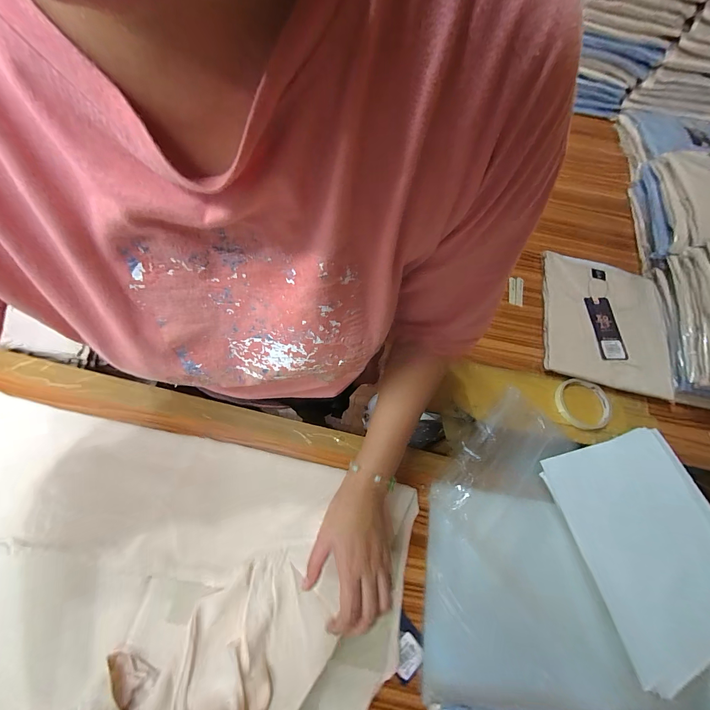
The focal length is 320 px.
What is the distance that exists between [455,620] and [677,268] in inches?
26.96

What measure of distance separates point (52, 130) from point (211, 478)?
401 millimetres

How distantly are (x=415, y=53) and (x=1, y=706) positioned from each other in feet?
2.129

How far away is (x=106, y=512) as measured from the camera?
40.2 centimetres

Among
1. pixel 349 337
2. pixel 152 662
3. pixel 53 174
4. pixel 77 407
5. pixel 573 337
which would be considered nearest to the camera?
pixel 53 174

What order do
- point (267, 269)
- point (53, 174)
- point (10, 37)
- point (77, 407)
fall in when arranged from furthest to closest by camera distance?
point (77, 407), point (267, 269), point (53, 174), point (10, 37)

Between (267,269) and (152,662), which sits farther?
(152,662)

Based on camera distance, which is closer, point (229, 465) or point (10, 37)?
point (10, 37)

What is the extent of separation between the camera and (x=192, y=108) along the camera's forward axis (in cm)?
13.2

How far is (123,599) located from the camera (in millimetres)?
367

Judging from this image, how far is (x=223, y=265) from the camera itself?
202 millimetres

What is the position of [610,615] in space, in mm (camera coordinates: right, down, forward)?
(312, 317, 389)

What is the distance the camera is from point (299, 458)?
17.73 inches

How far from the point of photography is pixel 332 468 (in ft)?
1.456

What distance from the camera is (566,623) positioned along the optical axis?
0.385 m

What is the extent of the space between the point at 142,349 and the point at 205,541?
0.290 metres

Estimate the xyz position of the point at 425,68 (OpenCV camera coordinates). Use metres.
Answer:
(0.030, -0.121, 0.134)

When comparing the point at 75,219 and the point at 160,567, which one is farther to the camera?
the point at 160,567

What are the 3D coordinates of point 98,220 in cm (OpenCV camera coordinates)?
(-12.9, -6.7, 16.0)

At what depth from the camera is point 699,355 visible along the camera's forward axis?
0.507 metres

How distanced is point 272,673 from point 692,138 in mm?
1258

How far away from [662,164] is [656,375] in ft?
1.482

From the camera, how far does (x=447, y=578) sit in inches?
15.94
